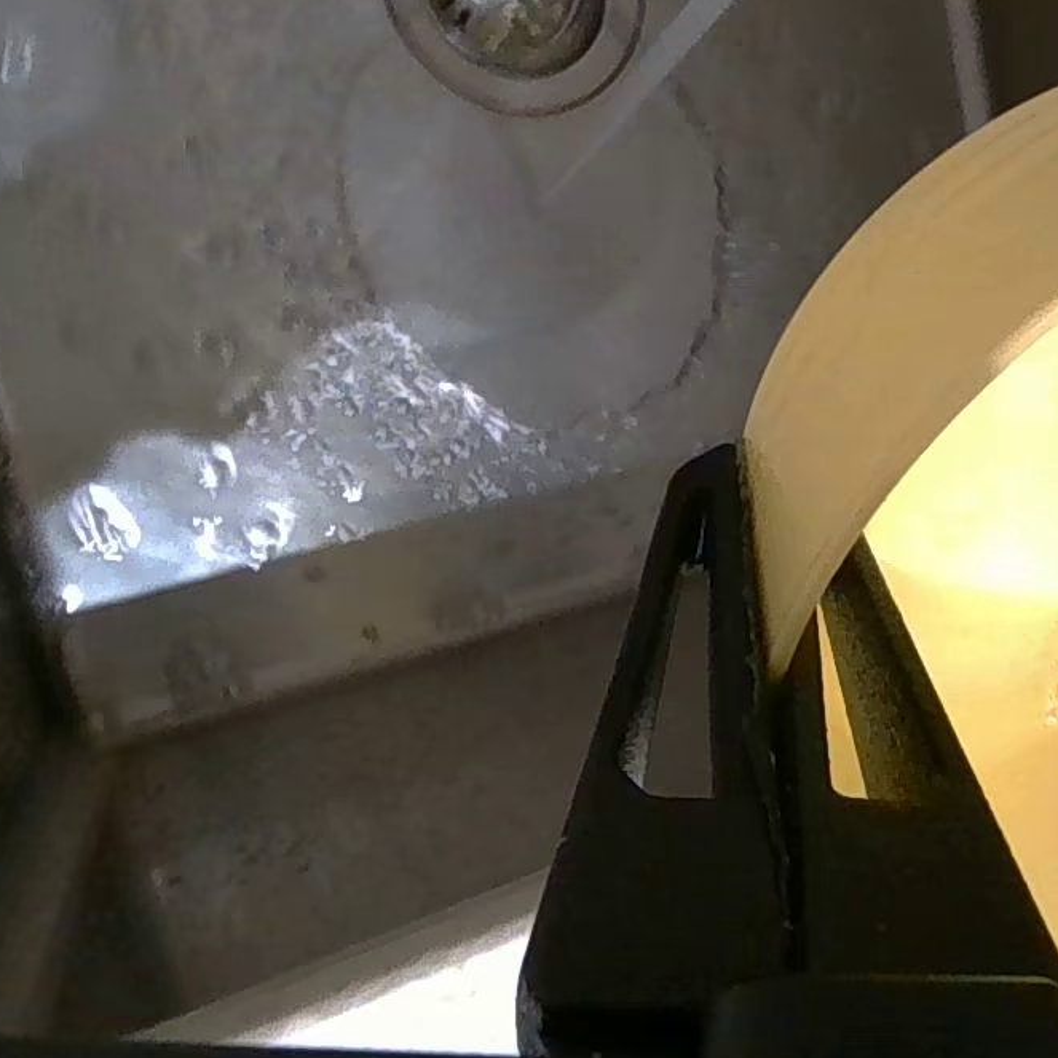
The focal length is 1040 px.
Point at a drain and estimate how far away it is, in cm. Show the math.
Location: (516, 13)
Edge pixels: (398, 29), (639, 29)
Span in pixels = 639 - 398 = 241 px
Physical span ~ 10.7 cm
Distance from the camera = focal length * physical span / span in pixels = 1040 * 10.7 / 241 = 46.2 cm
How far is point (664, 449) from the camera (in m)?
0.47
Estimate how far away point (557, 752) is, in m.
0.33
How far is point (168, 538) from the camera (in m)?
0.39
